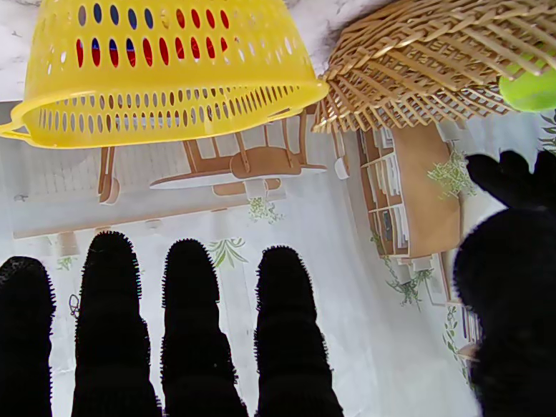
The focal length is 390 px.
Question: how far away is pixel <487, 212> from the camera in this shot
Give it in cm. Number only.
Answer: 119.5

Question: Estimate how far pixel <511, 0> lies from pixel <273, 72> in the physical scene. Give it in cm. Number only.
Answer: 17.1

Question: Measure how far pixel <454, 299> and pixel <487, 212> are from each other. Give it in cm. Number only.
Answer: 25.7

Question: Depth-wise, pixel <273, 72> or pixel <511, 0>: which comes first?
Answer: pixel <273, 72>

